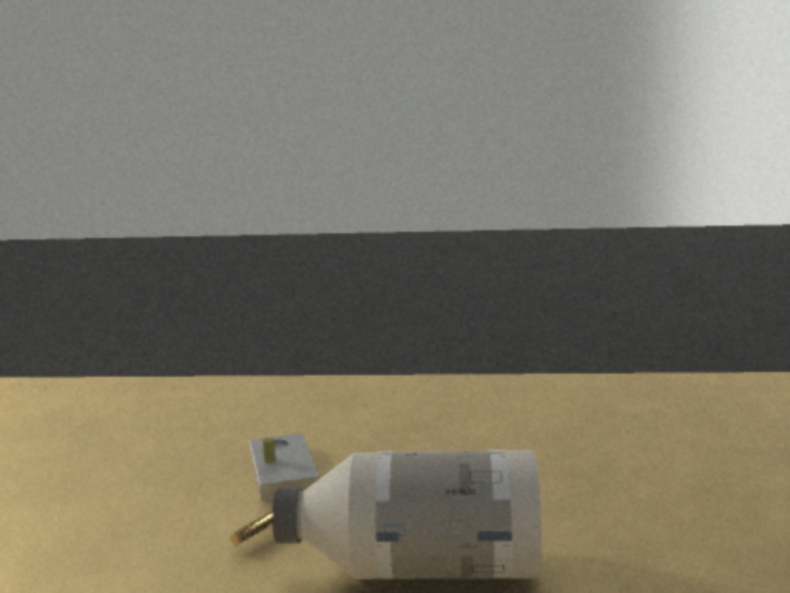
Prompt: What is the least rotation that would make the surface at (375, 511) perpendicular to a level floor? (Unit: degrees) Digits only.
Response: 31

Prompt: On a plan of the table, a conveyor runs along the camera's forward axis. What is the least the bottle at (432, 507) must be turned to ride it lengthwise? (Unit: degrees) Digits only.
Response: 87

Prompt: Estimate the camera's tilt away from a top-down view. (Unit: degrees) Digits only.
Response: 75

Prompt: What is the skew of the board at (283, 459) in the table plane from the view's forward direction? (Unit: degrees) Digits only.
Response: 13

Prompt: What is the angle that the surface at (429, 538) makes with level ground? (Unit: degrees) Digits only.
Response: 83

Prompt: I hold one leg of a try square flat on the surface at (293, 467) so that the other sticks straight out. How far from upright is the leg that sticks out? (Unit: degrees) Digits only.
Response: 0

